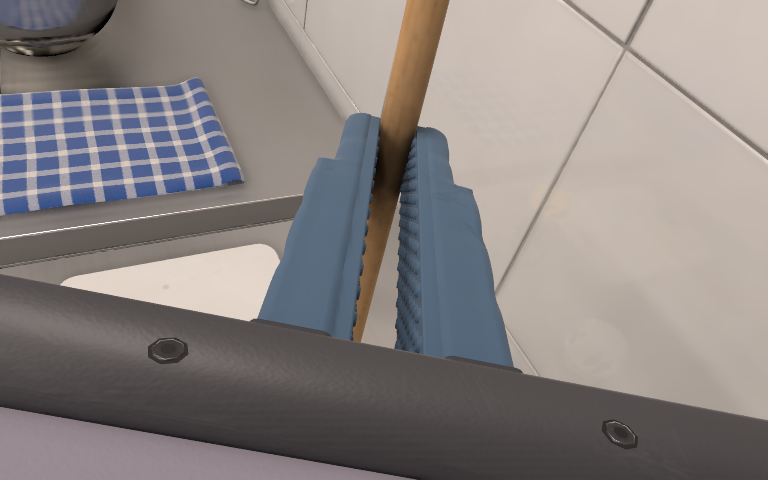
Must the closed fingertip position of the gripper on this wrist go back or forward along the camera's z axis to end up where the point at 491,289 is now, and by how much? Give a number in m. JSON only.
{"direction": "back", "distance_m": 0.086}

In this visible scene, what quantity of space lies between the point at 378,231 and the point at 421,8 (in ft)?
0.252

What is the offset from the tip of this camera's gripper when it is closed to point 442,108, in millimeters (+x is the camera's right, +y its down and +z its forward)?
(63, -116, 444)

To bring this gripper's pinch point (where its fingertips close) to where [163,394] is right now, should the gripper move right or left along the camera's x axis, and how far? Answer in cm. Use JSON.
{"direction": "left", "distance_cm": 2.7}

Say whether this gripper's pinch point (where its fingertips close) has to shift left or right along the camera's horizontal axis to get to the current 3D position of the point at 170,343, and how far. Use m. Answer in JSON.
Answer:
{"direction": "left", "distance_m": 0.029}

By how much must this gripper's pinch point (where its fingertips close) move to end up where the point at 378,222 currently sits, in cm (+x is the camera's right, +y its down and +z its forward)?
(-0.5, 2.5, 0.3)

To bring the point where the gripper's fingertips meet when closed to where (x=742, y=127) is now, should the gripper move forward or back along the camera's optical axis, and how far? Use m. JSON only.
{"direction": "forward", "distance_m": 0.151}

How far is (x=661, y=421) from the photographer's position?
8.0cm

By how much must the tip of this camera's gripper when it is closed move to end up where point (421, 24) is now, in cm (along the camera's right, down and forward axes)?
(0.9, -3.3, -3.3)

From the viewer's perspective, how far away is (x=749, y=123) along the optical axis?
35.3 centimetres

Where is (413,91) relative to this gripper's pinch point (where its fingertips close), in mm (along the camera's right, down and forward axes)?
(7, -16, -22)

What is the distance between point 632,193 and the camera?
439mm

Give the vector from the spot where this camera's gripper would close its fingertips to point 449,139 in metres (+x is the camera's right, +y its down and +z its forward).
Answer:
(0.070, -0.081, 0.442)

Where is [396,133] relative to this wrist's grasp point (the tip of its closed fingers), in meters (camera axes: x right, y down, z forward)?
(0.002, -0.004, -0.015)

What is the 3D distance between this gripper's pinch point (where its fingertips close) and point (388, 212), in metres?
0.021

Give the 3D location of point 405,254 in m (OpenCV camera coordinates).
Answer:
(0.005, 0.004, 0.148)

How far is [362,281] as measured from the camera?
0.222 meters

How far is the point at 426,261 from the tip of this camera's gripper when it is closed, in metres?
0.089
